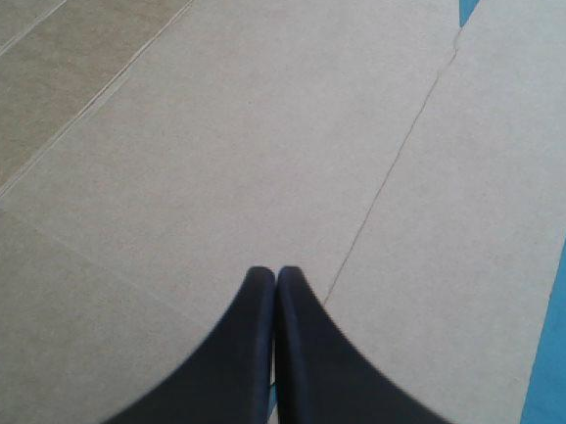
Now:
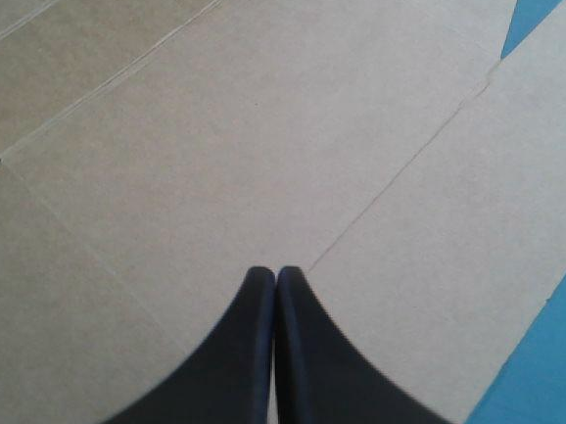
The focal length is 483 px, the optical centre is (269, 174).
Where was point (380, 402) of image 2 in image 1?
on the gripper
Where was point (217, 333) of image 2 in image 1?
on the gripper
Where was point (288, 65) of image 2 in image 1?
[270, 61]
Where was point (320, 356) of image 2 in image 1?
on the gripper
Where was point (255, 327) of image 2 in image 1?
on the gripper
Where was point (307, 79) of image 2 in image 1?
[289, 75]
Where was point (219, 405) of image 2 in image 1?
on the gripper
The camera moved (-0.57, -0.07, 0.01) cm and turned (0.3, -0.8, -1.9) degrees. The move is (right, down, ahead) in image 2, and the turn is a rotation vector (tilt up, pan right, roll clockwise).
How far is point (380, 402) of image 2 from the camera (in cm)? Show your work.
In image 1: it moves with the camera, so can't triangulate
Depth by eye ≈ 6.6 cm
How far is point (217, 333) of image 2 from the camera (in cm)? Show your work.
In image 1: it moves with the camera, so can't triangulate
Depth by eye ≈ 8.7 cm
